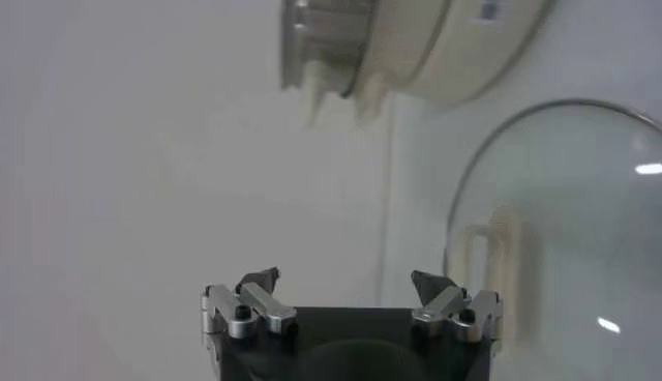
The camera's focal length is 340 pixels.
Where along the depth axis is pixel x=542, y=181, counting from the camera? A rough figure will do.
29 centimetres
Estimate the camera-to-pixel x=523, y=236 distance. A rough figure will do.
31 centimetres
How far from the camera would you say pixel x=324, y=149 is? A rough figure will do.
66 centimetres
